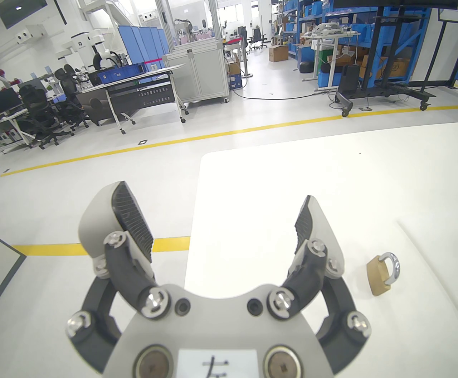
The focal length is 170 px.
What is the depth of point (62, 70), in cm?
300.5
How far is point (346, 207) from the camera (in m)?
0.320
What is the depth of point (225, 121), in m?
2.415
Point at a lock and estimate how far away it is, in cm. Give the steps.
Location: (382, 275)
Edge pixels: (377, 255), (389, 288)
Apparent size = √((389 − 377)² + (288 − 255)²) = 35 px
Actual size ≈ 4.3 cm
Depth = focal length × actual size ÷ apparent size = 170 × 4.3 ÷ 35 = 20.9 cm
